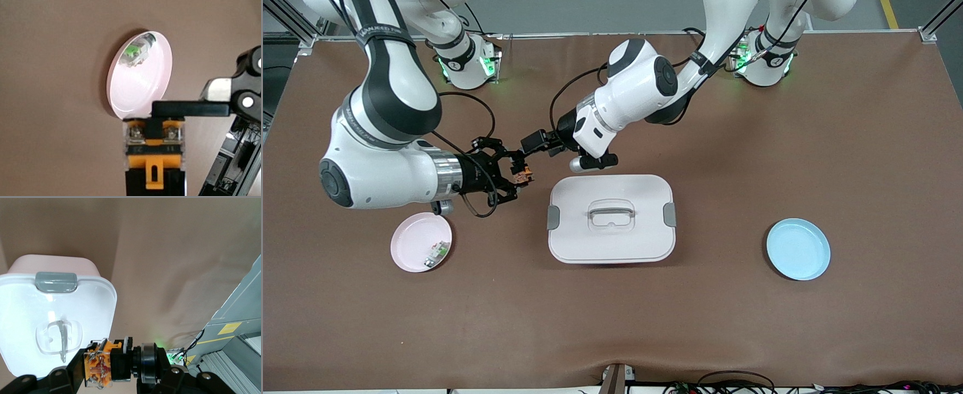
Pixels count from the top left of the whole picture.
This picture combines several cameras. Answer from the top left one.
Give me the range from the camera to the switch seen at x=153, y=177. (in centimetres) That's 18.2 centimetres.
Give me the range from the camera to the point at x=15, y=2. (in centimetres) 43.2 centimetres or so.
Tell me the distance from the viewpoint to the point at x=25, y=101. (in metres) It's roughly 0.493 metres from the lens.
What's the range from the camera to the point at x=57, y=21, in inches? 19.4 inches, roughly.
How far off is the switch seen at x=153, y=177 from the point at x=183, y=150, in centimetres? Roughly 2.2 centimetres in a straight line.
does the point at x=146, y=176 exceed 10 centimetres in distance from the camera yes
